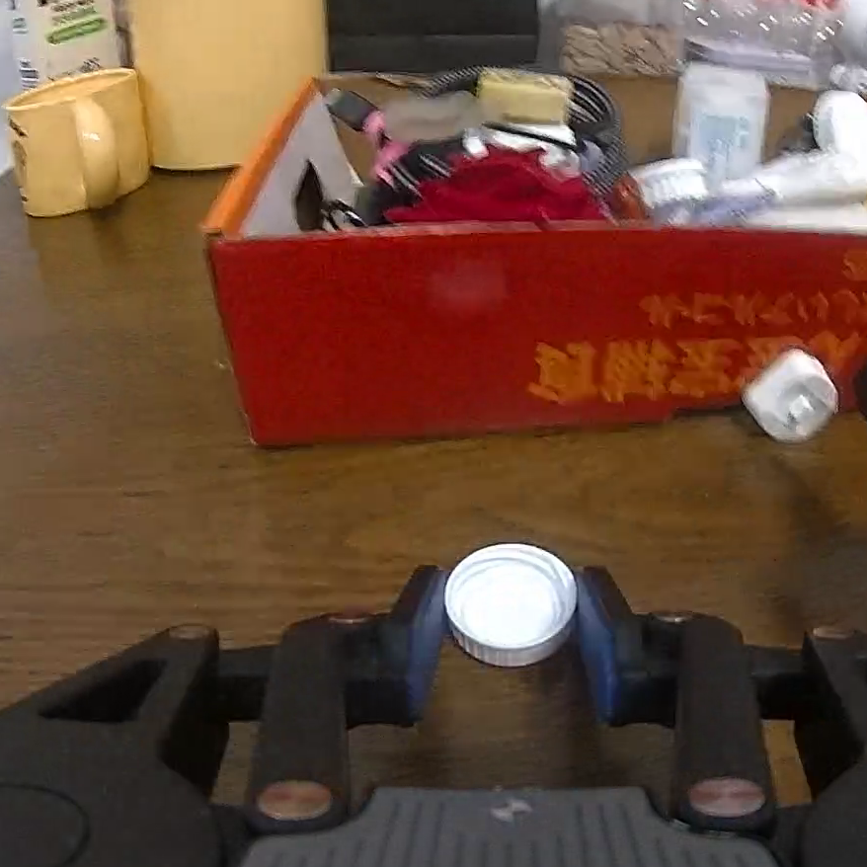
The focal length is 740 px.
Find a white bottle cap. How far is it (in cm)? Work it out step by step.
Position in the image: (512, 618)
Endpoints: (511, 543), (511, 668)
Apparent span = 668 - 543 = 125 px
Real span: about 2.6 cm
Distance from the camera = focal length * real span / apparent span = 740 * 2.6 / 125 = 15.4 cm
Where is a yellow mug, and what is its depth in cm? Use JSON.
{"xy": [74, 138], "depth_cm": 35.9}
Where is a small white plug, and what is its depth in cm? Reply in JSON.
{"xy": [791, 395], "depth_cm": 21.9}
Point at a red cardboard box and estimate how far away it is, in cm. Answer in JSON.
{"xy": [419, 327], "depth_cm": 19.5}
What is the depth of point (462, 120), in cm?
23.8
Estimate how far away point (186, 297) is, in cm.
30.0
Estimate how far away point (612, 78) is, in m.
0.37
